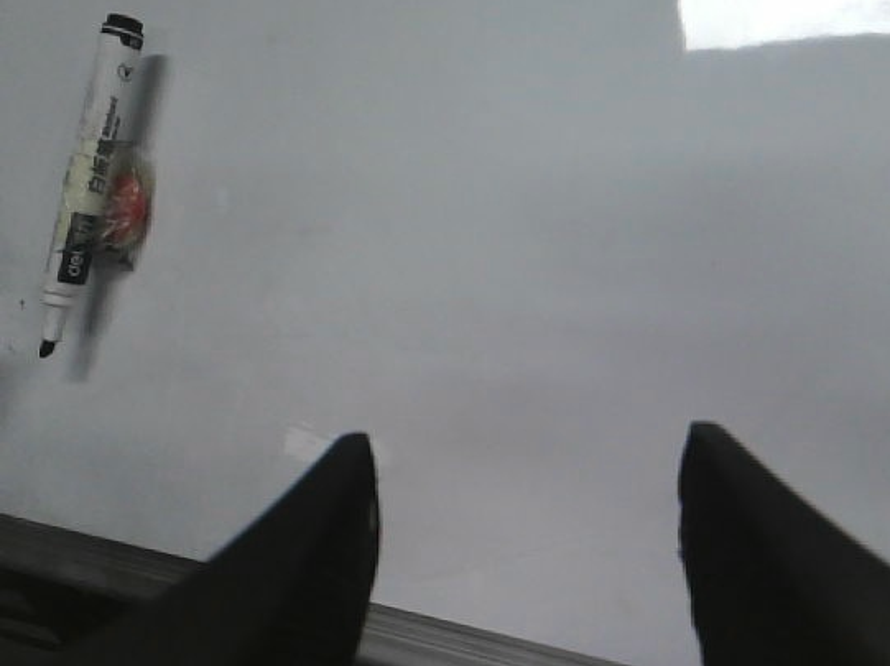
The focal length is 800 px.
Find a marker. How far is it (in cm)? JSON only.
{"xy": [86, 186], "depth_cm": 33.1}
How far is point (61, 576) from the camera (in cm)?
33.1
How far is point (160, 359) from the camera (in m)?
0.336
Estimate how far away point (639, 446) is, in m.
0.268
